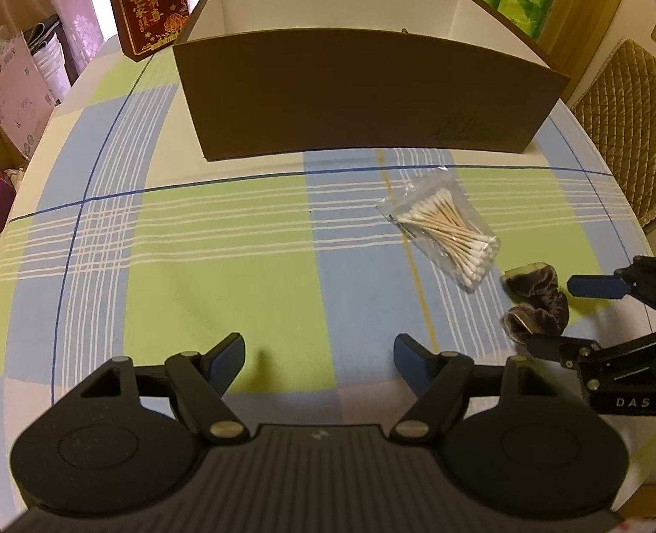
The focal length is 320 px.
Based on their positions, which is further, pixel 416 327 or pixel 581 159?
pixel 581 159

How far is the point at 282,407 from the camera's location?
18.3 cm

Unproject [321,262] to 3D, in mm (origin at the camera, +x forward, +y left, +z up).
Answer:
(229, 4, 3)

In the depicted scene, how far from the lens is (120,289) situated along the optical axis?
206 mm

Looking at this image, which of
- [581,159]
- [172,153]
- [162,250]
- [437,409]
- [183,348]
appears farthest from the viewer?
[581,159]

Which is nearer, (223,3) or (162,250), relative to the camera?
(162,250)

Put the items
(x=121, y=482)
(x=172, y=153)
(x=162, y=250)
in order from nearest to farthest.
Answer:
1. (x=121, y=482)
2. (x=162, y=250)
3. (x=172, y=153)

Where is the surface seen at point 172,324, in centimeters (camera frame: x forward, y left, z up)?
(19.9, 10.8, -4.1)

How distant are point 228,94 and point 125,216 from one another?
0.137m

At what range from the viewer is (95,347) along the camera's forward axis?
184 millimetres

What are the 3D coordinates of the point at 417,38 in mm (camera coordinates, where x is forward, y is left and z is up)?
(173, -64, 159)

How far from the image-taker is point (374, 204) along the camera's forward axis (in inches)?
10.06

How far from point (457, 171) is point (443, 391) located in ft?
0.842

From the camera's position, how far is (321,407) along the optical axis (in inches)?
7.25

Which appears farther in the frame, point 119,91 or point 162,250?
point 119,91

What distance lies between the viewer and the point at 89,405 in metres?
0.055

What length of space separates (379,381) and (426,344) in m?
0.042

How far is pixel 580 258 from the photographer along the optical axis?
249 millimetres

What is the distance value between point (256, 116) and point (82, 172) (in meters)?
0.205

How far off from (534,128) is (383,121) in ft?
0.579

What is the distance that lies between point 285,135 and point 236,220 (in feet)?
0.274

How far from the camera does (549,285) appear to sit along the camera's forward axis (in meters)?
0.193

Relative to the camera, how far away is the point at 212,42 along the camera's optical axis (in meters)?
0.158
